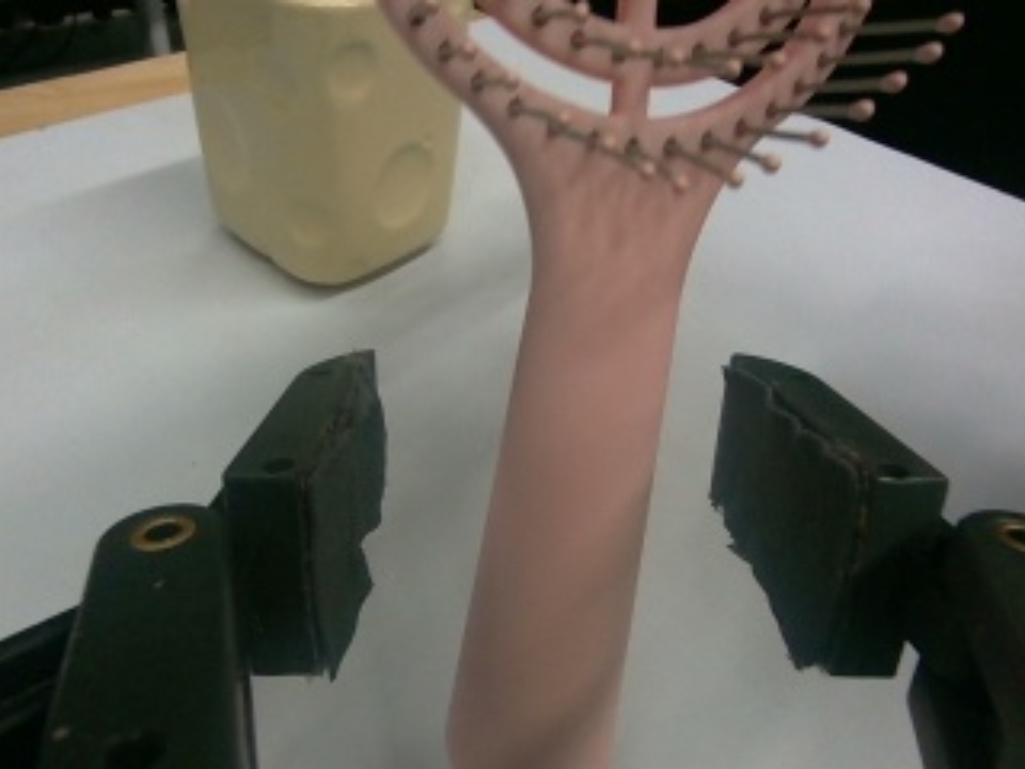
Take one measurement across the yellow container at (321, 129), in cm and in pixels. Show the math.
Real size ≈ 9.7 cm
Edge pixels: (203, 142), (456, 142)
Size in pixels = 456 − 203 = 253 px
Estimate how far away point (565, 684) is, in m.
0.101
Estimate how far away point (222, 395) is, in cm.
23.8
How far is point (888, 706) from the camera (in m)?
0.191
